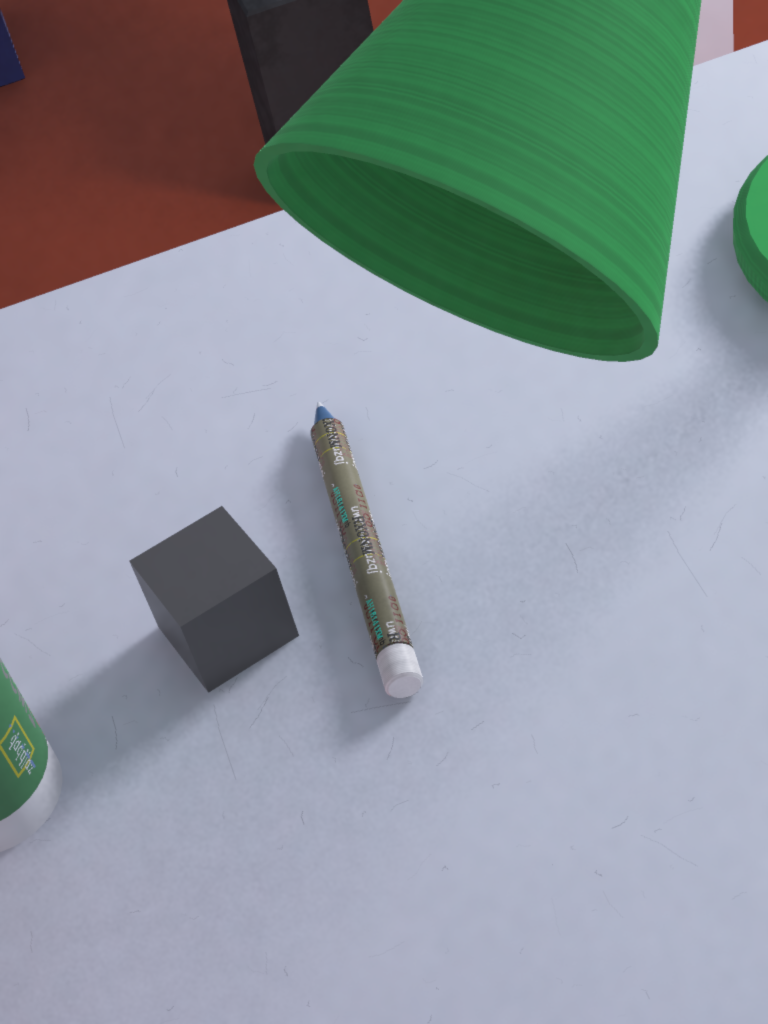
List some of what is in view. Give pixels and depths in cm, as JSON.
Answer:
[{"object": "marker", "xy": [365, 558], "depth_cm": 55.5}]

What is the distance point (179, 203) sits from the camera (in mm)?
2319

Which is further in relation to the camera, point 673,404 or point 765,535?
point 673,404

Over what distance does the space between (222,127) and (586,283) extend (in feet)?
7.024

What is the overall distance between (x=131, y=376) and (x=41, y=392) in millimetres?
38

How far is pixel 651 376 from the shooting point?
60.9 cm

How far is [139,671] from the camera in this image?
55.5 centimetres

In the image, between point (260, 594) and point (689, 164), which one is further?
point (689, 164)

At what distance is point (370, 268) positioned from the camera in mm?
385

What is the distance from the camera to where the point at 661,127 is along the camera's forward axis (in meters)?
0.325

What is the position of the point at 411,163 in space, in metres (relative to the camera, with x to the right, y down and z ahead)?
(0.005, -0.065, 0.301)

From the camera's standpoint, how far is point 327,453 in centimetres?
59.2

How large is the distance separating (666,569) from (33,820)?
224mm

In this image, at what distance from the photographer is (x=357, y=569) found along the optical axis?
1.818 feet

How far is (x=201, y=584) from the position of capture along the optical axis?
52.8 centimetres

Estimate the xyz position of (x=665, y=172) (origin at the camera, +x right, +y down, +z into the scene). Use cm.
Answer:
(5.7, -6.9, 32.8)

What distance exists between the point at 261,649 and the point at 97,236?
1843mm
